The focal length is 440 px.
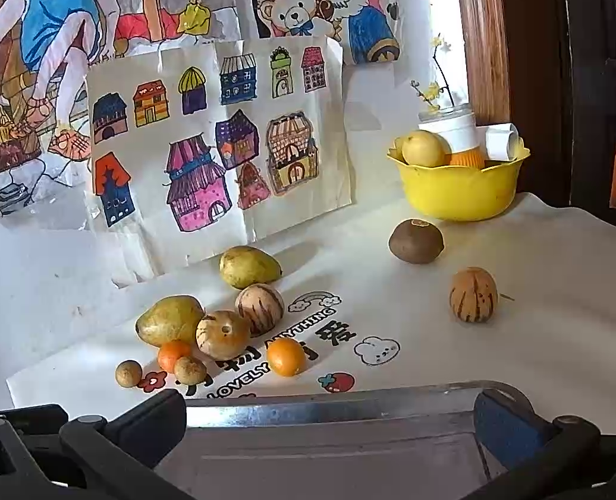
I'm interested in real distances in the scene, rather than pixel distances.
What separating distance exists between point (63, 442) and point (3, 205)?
43.4 cm

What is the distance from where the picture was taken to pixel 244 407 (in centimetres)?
33.5

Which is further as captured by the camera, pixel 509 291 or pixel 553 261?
pixel 553 261

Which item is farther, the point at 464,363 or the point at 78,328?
the point at 78,328

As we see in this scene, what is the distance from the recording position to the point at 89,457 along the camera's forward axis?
0.223ft

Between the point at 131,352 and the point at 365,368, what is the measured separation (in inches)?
9.97

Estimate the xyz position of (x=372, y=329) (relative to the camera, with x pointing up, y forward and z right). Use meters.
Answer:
(-0.078, 0.430, 0.063)

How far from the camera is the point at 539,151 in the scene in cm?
71.7

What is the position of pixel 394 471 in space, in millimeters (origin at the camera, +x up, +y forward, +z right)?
(-151, 273, 58)

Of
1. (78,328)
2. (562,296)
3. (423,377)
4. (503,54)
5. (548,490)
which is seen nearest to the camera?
(548,490)

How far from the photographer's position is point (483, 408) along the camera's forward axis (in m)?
0.113

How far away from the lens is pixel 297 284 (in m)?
0.534

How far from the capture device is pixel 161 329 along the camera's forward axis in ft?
1.370

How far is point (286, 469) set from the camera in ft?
0.948

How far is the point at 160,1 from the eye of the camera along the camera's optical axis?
1.415 ft

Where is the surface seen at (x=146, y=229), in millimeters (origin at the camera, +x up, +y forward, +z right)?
(26, 501, -190)

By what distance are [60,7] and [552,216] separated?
693 millimetres

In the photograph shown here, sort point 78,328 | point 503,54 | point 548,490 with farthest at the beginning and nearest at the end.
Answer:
point 503,54
point 78,328
point 548,490

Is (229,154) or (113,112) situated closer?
(113,112)

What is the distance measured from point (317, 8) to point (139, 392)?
0.528 metres

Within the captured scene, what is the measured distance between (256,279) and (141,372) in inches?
7.06

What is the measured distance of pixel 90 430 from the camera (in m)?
0.079

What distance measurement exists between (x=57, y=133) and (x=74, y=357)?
250 millimetres
